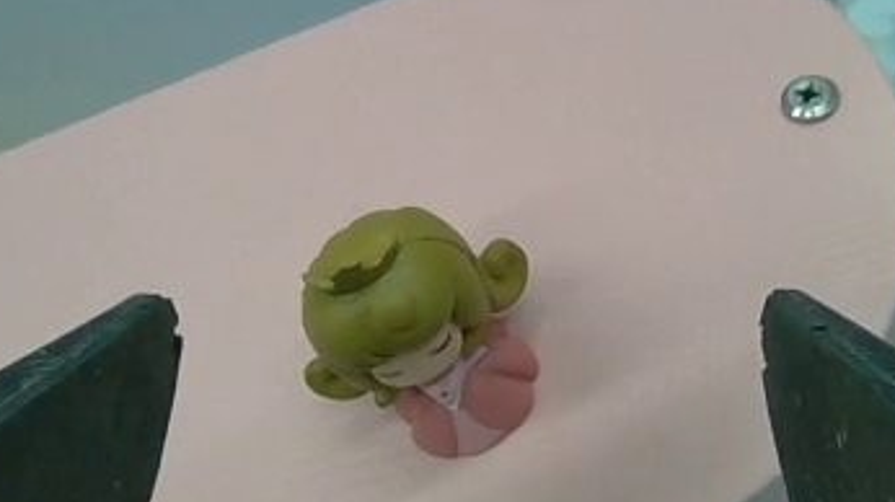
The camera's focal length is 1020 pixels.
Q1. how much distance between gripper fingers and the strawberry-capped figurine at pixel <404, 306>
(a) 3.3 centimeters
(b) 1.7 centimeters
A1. (a) 3.3 centimeters

